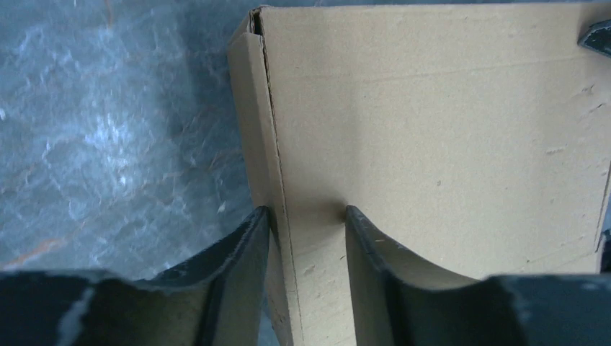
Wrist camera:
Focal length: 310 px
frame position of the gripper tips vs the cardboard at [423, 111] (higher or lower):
lower
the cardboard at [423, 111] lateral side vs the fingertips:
right
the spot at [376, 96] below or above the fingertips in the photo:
above
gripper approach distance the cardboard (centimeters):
3.7
